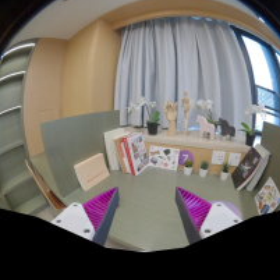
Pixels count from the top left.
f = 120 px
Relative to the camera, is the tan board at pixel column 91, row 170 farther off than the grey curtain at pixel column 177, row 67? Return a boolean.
False

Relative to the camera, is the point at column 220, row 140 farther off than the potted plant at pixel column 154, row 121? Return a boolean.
False

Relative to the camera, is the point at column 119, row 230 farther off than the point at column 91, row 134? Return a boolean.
False

